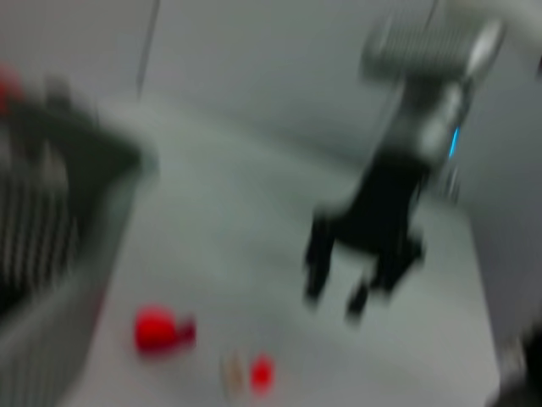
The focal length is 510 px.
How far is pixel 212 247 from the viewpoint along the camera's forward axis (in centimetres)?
54.2

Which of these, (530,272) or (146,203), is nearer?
(146,203)

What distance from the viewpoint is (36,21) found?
21.83 inches

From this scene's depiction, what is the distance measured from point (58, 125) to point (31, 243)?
0.100m

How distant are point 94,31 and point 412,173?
19.15 inches

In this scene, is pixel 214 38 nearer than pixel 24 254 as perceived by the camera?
No

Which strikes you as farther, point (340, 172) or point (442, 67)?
point (340, 172)

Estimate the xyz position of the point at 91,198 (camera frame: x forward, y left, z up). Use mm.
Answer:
(323, 108, 5)

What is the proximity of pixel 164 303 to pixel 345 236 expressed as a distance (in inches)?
6.75

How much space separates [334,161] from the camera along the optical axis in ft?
2.735

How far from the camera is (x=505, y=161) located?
2.622 ft

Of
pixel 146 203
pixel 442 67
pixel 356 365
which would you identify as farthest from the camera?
pixel 146 203

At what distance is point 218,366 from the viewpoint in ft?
1.355

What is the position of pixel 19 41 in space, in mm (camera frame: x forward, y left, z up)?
(550, 259, 175)

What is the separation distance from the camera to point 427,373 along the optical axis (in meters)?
0.483

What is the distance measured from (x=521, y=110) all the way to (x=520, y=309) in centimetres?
37.1

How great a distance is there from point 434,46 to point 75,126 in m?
0.245

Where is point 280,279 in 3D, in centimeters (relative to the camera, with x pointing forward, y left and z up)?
(53.1, -1.6, -7.5)

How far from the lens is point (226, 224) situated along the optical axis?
58.7 centimetres

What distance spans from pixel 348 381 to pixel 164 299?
17.4cm

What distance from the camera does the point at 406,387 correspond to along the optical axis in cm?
46.0

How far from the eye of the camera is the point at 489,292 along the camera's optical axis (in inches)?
36.28

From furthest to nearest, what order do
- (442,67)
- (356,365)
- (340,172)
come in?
(340,172)
(356,365)
(442,67)
